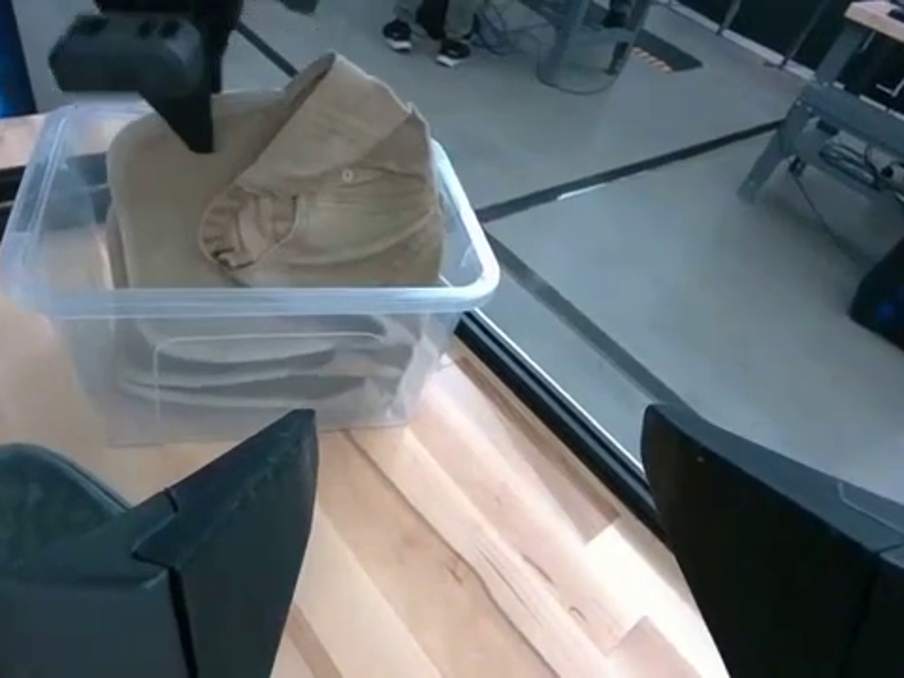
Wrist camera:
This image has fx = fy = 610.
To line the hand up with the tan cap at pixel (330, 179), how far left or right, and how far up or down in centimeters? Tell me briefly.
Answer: 7.7 centimetres left and 1.3 centimetres up.
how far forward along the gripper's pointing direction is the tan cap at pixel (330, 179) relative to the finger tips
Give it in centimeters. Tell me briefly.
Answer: 30.5 centimetres forward.
